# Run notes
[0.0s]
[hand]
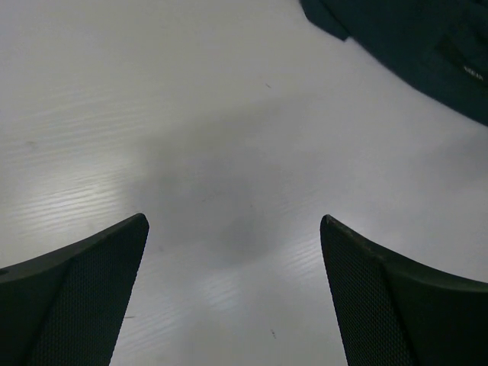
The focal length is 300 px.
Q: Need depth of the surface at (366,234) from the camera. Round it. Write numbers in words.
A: thirteen inches
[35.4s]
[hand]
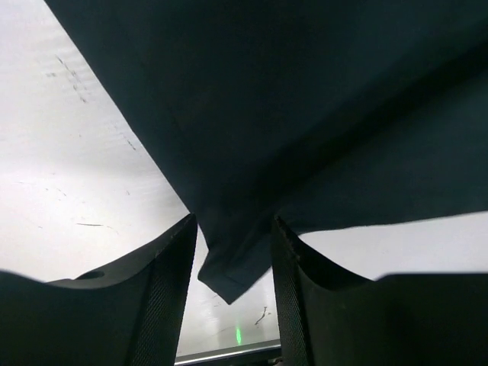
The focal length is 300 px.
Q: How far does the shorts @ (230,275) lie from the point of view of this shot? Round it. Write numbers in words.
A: nine inches
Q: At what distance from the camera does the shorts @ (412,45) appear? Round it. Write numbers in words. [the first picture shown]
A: thirteen inches
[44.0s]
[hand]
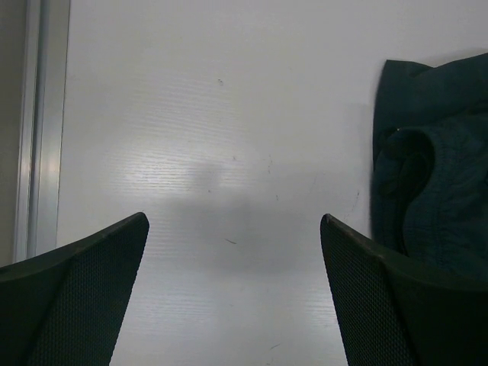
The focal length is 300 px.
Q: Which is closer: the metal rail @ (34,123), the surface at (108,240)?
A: the surface at (108,240)
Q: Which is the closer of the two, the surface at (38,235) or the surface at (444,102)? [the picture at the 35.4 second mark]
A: the surface at (444,102)
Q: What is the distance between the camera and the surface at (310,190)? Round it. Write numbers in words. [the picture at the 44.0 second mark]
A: thirteen inches
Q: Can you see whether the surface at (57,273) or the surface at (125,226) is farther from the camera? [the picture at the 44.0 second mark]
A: the surface at (125,226)
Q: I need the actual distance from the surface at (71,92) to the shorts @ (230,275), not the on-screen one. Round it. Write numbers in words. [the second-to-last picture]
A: six inches
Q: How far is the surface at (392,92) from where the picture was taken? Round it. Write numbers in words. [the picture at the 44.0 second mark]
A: thirteen inches
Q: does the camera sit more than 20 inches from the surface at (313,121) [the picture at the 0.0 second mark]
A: no
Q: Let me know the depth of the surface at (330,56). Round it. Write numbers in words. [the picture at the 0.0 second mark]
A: thirteen inches
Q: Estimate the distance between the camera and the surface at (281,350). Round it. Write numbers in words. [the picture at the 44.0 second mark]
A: thirteen inches
